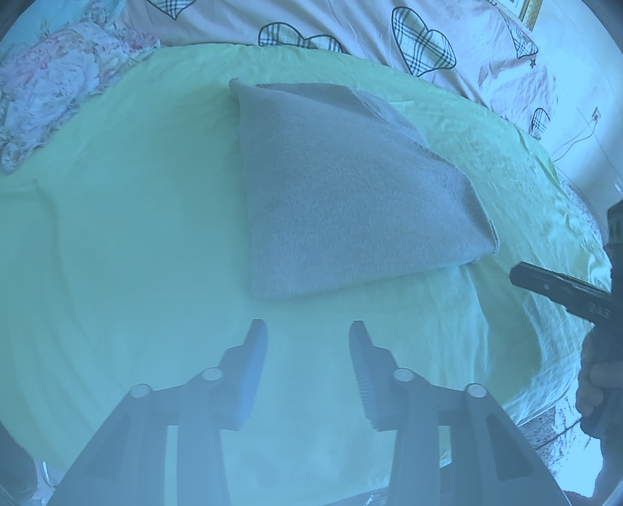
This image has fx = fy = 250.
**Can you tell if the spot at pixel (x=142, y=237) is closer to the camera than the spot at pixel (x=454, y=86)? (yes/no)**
Yes

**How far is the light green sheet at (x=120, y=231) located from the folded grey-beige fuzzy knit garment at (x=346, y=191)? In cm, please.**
Approx. 17.3 cm

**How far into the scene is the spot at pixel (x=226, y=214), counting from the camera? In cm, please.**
Approx. 18.3 cm

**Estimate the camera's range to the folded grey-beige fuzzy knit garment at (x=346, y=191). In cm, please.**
Approx. 16.4 cm

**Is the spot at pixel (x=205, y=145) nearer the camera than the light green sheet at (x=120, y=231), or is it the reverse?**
The light green sheet at (x=120, y=231)

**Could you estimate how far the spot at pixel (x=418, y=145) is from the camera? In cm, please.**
Approx. 24.6 cm

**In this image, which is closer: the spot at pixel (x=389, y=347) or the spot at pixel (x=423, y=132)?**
The spot at pixel (x=389, y=347)

